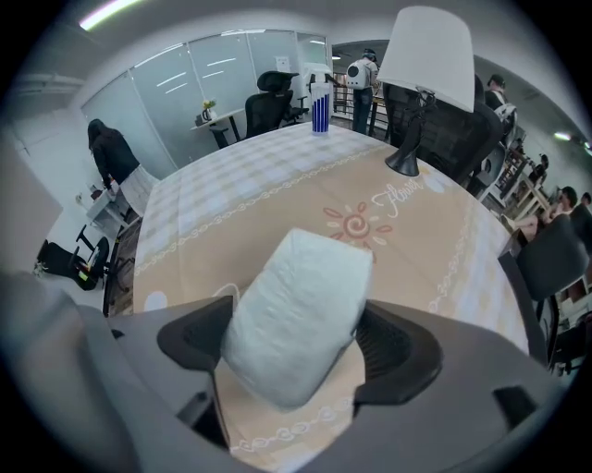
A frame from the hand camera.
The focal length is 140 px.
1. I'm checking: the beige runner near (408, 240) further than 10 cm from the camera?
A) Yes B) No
A
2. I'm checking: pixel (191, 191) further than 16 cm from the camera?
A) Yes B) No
A
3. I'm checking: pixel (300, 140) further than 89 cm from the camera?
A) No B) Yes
A
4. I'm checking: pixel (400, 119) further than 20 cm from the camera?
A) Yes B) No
A
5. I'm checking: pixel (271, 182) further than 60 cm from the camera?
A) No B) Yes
A
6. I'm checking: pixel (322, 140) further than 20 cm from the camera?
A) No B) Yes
B
